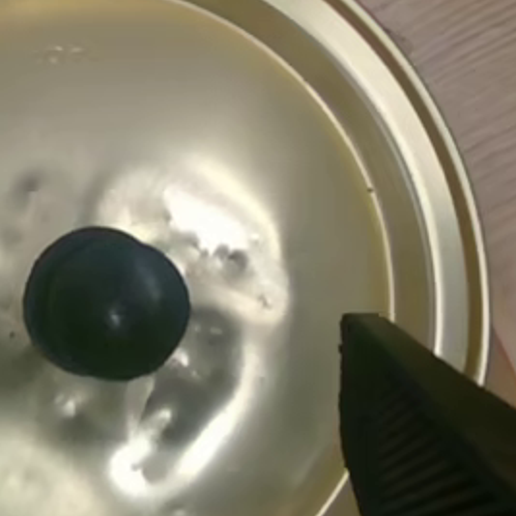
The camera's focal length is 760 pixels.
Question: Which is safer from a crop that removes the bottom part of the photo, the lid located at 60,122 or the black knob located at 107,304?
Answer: the lid

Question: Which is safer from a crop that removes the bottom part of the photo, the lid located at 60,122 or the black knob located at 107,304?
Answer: the lid

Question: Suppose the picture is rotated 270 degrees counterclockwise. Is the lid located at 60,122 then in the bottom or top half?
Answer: top

